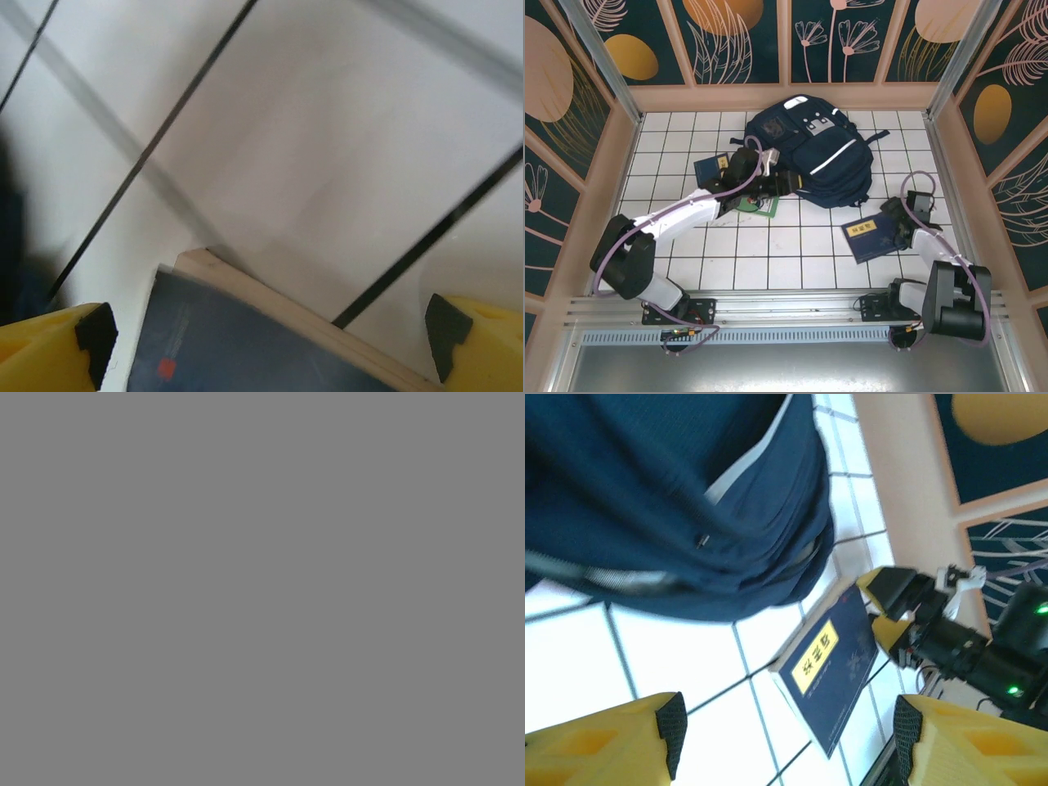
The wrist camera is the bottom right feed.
**Question:** Give the fingertip-relative position of the bag at 671,500, gripper frame.
[A] left by 6.4 cm; up by 3.9 cm; forward by 11.0 cm [B] left by 6.4 cm; down by 3.9 cm; forward by 11.0 cm [C] right by 6.4 cm; down by 3.9 cm; forward by 11.0 cm [D] right by 6.4 cm; up by 3.9 cm; forward by 11.0 cm
**Answer:** A

